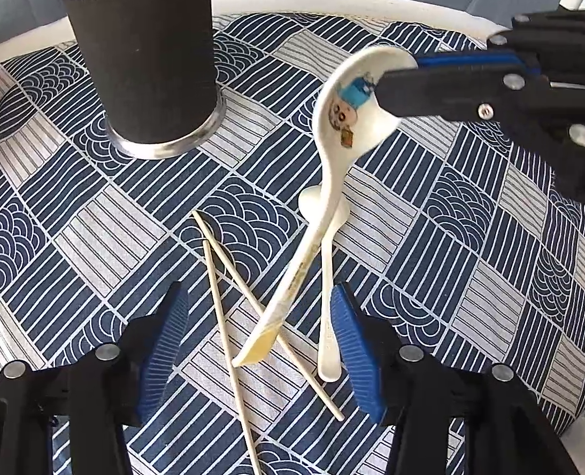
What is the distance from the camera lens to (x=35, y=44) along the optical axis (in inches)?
12.88

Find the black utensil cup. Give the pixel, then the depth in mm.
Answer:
[146, 46], 166 mm

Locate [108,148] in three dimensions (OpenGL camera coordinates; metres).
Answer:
(-0.167, 0.080, -0.259)

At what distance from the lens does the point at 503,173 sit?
0.318 metres

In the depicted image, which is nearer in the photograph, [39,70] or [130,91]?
[130,91]

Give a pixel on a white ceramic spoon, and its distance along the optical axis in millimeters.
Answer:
(347,110), 106 millimeters

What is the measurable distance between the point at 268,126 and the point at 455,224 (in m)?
0.197

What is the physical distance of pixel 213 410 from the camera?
20.0cm

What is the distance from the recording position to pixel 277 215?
25.7cm

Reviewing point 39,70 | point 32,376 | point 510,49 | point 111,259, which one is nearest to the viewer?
point 32,376

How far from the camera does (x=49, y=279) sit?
0.685ft

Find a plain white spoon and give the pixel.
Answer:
(328, 287)

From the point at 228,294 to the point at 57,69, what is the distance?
1.129ft

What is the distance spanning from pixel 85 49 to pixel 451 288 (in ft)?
1.101

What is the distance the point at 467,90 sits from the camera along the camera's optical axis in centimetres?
8.3

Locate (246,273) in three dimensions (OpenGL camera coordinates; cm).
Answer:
(-3.3, -2.6, -23.9)

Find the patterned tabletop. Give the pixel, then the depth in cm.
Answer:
(45, 233), 22.1 cm

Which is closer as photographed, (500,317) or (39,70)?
(500,317)

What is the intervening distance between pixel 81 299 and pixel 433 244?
29.1 centimetres

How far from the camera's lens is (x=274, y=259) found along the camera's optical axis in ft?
0.806

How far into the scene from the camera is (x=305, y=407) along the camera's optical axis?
0.209 m
